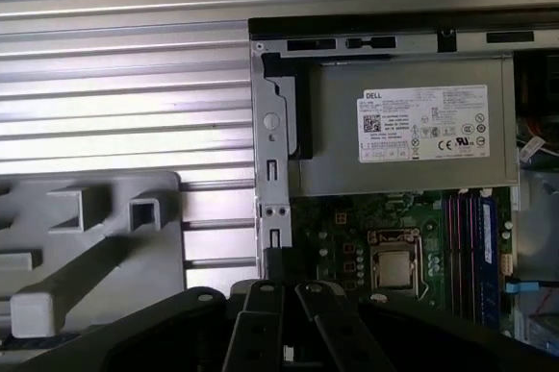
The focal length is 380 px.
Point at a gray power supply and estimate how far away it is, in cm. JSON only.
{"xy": [406, 136], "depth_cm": 22.2}
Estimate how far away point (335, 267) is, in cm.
36.6
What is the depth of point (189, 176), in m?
0.379
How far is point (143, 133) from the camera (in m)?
0.378
